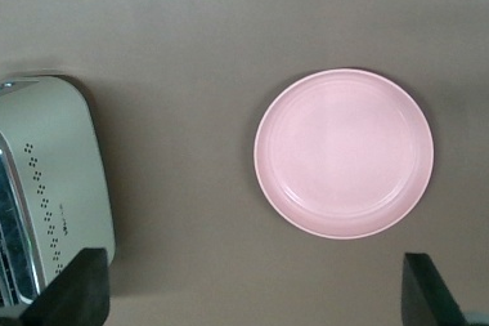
How far is it, along the gripper's heading, from the fingertips to the pink plate located at <345, 152>, in millimetres? Digits only. 409
Which side of the fingers is the pink plate located at <345, 152> on, and how far over, in millimetres? Digits only. Count left as positive. -75
